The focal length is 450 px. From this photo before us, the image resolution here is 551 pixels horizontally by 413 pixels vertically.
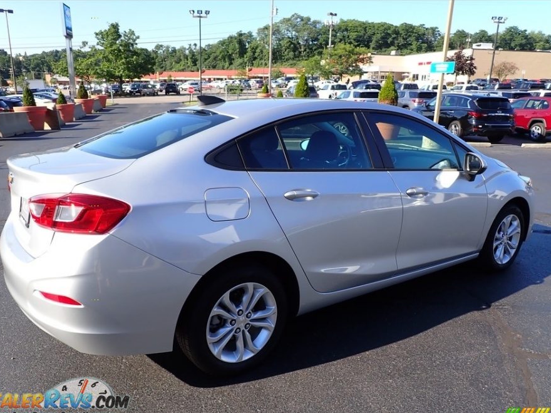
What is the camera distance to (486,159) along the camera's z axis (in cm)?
433

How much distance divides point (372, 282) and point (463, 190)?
120 cm

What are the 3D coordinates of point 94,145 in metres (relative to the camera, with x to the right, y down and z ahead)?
(-1.28, -0.43, 3.19)

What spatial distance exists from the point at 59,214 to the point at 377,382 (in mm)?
2106

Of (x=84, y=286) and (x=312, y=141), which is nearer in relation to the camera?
(x=84, y=286)

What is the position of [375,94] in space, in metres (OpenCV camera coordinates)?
(5.57, -6.24, 25.32)

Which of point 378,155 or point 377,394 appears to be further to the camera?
point 378,155

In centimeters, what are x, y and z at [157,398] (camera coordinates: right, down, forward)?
(-69, 112, 263)

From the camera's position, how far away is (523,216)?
186 inches

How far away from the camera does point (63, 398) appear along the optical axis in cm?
261

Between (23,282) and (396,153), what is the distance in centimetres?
275

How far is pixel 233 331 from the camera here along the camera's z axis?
2751 mm

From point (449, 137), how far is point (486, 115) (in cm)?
1328

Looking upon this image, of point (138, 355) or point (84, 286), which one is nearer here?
point (84, 286)

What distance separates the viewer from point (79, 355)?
3.03 meters

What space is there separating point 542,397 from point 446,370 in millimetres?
543

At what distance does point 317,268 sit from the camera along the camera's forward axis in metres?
3.01

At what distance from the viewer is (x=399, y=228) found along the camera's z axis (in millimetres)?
3394

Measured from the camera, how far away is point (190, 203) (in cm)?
246

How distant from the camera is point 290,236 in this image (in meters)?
2.80

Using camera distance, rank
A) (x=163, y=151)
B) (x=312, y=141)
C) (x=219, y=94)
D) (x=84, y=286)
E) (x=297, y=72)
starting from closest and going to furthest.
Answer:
(x=84, y=286) → (x=163, y=151) → (x=312, y=141) → (x=219, y=94) → (x=297, y=72)

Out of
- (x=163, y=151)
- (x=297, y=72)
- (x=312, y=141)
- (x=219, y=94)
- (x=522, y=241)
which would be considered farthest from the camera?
(x=297, y=72)

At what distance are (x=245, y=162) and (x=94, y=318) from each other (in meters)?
1.23
